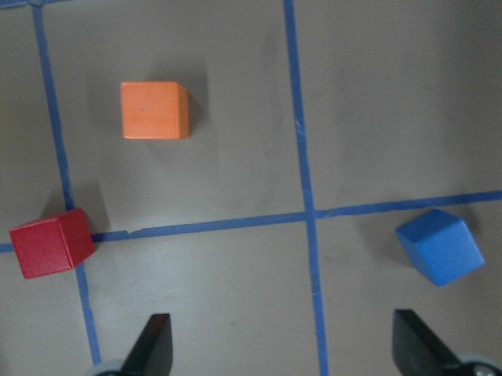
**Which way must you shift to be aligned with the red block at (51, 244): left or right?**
Left.

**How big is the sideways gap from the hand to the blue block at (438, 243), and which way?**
Right by 15.5 cm.

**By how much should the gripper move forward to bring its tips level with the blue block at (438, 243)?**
16.8 cm.

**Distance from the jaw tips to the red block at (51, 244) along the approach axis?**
17.0 cm.

